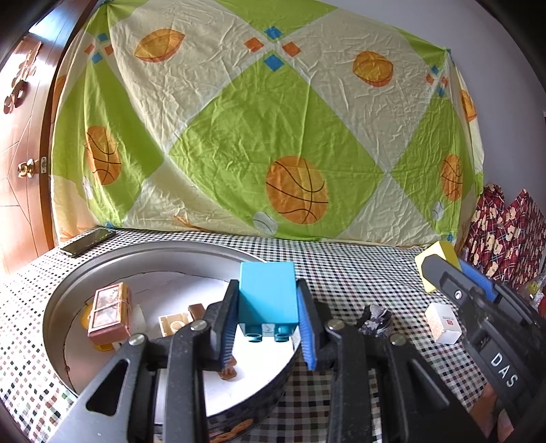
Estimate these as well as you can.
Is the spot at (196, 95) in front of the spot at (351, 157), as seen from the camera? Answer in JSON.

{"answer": true}

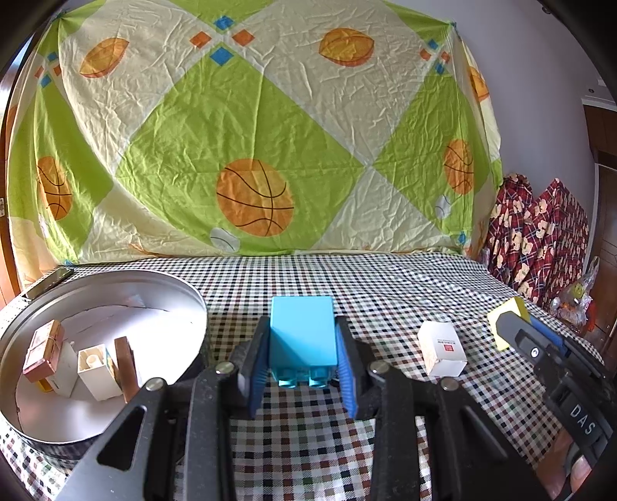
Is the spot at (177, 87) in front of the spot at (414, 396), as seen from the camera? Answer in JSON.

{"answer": false}

